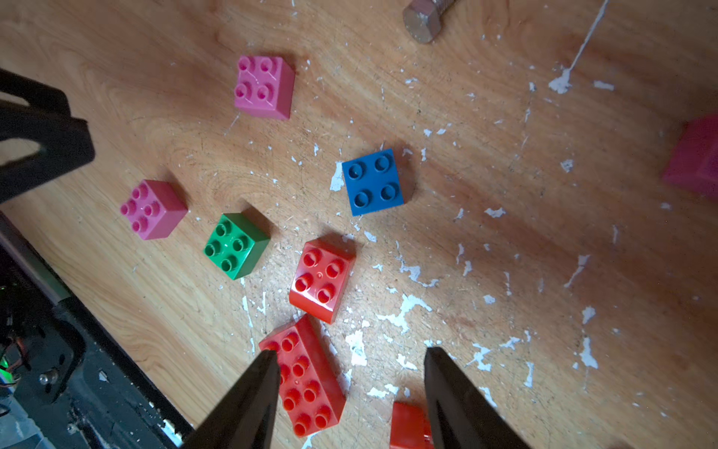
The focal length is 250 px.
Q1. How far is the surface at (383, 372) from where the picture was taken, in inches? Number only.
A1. 6.8

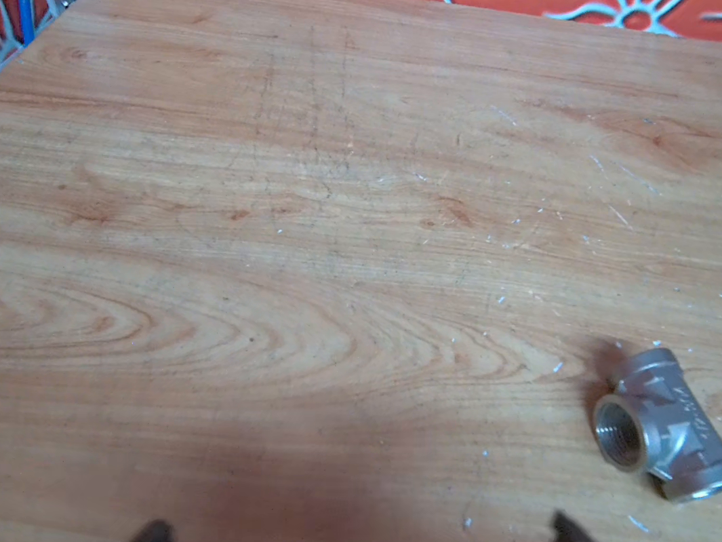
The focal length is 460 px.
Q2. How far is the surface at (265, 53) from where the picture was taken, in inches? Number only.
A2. 13.0

